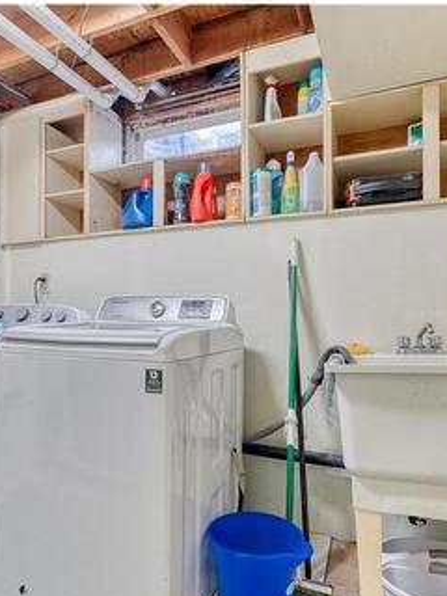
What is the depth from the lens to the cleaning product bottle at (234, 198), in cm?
210.9
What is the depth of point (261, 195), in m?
2.010
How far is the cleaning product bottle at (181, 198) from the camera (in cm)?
227.3
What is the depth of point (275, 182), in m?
2.045
